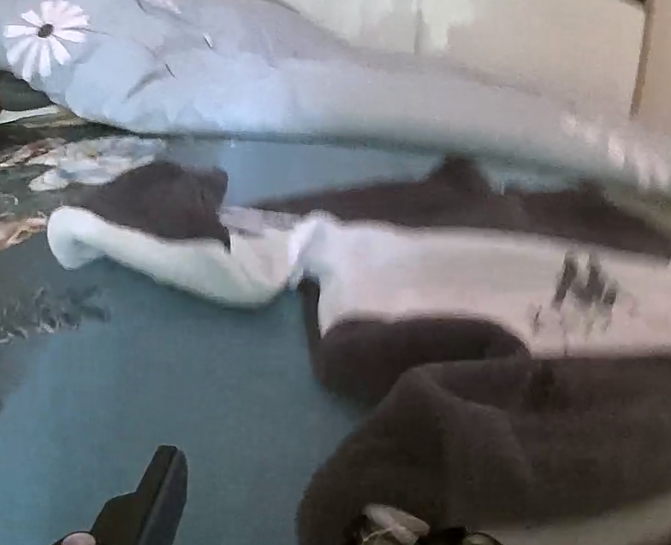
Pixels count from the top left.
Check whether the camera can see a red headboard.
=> no
Estimate how far from the lens the point at (50, 108) is.
=> Depth: 24.9 inches.
